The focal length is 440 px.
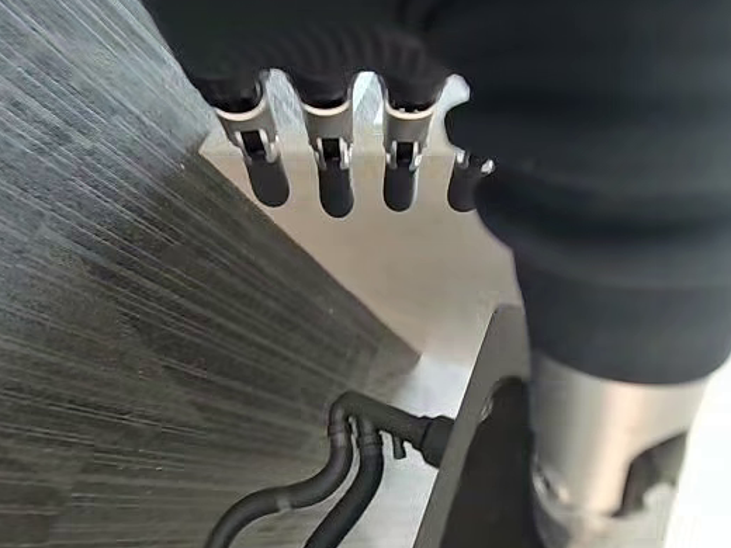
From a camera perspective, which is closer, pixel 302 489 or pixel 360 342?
pixel 302 489

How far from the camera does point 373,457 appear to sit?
2.162ft

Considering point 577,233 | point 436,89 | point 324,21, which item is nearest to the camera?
point 577,233

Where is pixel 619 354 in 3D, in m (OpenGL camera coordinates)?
(0.038, -0.012, -0.063)

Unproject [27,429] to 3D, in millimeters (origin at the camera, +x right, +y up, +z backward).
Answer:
(-507, -235, -684)

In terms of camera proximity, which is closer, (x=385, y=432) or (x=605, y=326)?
(x=605, y=326)

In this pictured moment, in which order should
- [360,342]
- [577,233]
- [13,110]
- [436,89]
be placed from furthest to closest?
[360,342] > [13,110] > [436,89] > [577,233]

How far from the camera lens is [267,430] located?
42.11 inches

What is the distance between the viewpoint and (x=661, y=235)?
49 mm

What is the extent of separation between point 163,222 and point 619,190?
0.843 m

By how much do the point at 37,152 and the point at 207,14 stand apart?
71.8 centimetres

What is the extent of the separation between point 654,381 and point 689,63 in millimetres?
44

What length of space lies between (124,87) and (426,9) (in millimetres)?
800

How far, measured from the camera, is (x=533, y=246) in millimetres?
63

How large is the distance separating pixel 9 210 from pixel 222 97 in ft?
2.204

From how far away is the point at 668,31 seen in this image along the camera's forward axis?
40 millimetres

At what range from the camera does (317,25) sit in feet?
0.258

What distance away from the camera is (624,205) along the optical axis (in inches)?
1.98

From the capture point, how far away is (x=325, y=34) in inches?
3.18

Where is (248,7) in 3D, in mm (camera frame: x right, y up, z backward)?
(-20, 44, -77)

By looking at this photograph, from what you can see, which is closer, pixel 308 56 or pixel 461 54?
pixel 461 54

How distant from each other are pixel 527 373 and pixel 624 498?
1.208ft

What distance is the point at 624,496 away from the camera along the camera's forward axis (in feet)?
0.266
